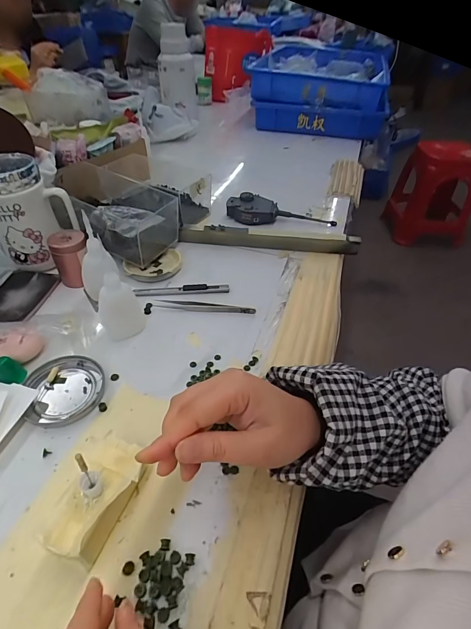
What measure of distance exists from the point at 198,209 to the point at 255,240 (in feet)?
0.49

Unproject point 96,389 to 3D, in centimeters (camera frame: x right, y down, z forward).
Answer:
(-14.1, 7.6, 35.3)

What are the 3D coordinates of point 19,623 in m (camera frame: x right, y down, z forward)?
(-0.139, 0.199, 0.224)

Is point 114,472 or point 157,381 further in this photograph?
point 157,381

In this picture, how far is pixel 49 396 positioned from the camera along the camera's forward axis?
1.148 feet

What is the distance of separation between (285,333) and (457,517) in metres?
0.24

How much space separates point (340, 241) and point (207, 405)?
0.38 m

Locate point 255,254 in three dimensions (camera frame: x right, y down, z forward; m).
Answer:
(0.031, -0.094, 0.544)

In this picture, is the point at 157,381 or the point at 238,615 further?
the point at 157,381

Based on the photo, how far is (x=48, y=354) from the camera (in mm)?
372

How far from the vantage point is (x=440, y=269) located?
78.23 inches

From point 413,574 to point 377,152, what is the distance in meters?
2.58

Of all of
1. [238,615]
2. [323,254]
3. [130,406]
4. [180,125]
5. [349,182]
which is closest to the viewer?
[238,615]

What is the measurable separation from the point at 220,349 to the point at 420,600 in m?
0.27

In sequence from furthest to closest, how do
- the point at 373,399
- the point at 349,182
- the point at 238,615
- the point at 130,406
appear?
the point at 349,182, the point at 130,406, the point at 373,399, the point at 238,615

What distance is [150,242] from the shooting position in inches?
20.08

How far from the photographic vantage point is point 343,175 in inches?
29.30

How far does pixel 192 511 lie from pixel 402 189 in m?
2.26

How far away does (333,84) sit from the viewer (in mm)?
878

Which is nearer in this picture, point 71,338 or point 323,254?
point 71,338

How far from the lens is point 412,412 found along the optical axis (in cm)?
32.5

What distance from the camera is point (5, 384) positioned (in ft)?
1.14

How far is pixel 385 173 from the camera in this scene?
2.50 meters
